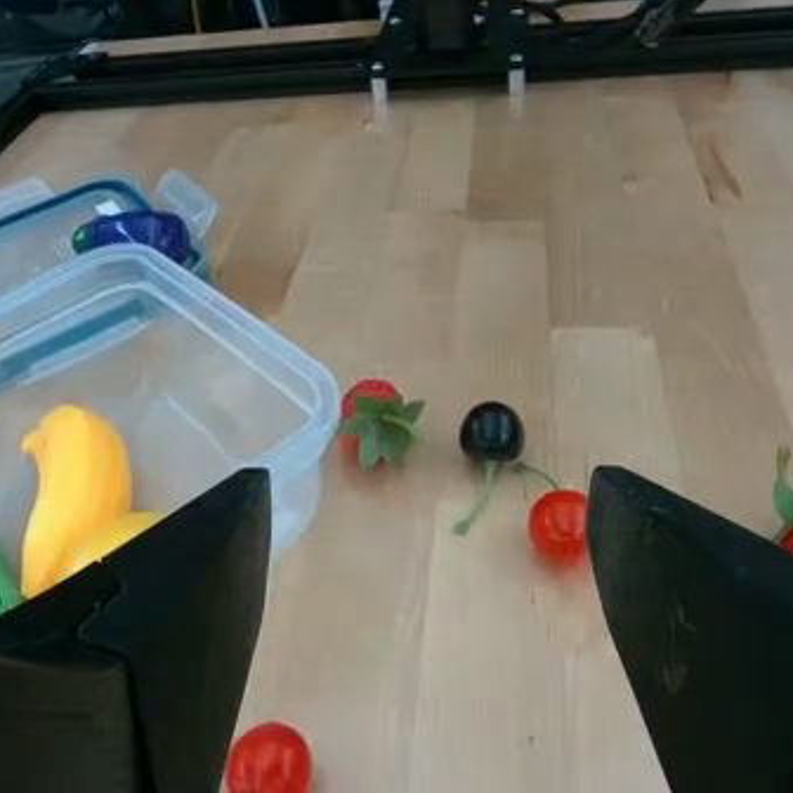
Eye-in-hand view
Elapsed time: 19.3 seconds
Question: my fingertips and the spot at [492, 433]: how far apart? Give it in inches.
Answer: 7.7

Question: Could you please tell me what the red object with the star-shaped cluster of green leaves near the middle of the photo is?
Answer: It looks like a toy strawberry.

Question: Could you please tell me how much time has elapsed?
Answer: 19.3 seconds

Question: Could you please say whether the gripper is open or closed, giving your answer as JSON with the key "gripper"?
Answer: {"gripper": "open"}

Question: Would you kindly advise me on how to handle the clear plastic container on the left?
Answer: Please grip it gently by its rim and keep it level so that the items inside don't spill out.

